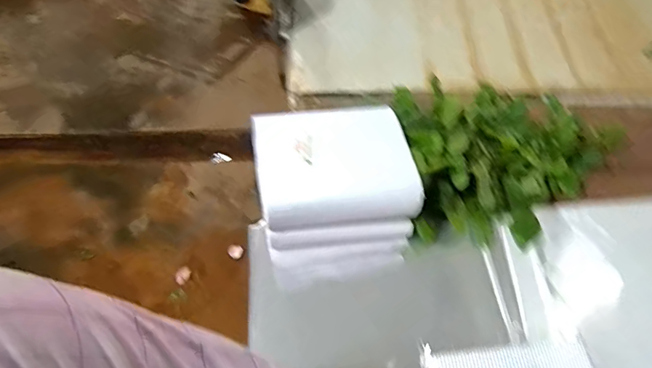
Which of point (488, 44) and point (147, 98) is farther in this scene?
point (147, 98)

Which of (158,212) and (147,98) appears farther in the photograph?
(147,98)

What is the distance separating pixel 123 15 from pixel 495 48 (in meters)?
1.769

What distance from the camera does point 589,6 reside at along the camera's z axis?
110.8 centimetres

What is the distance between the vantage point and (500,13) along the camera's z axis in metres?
1.090

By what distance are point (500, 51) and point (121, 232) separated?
1391 millimetres

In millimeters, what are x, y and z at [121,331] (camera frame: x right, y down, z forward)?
(-99, 71, 220)

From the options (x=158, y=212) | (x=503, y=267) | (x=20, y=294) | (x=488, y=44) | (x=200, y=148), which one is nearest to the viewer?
(x=20, y=294)

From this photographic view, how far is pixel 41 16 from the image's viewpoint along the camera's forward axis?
2.287 meters

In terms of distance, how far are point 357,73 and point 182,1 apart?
1.850 metres

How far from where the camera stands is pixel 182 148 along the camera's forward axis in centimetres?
187.8

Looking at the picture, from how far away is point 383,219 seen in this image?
2.125 feet

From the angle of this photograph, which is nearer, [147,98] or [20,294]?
[20,294]

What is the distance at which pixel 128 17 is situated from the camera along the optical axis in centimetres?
214.8

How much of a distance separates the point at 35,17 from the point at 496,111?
2416mm

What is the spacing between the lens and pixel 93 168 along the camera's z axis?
1844 mm

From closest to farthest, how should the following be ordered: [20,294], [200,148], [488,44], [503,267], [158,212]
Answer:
[20,294], [503,267], [488,44], [158,212], [200,148]

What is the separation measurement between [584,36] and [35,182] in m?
1.920

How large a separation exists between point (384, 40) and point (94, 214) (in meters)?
1.270

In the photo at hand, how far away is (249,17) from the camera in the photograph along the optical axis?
227.8cm

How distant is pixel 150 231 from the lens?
1.646 meters

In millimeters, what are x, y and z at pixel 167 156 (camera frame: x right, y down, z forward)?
(-649, -112, 1860)

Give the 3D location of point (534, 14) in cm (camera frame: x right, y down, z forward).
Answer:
(50.1, -40.6, 109.2)
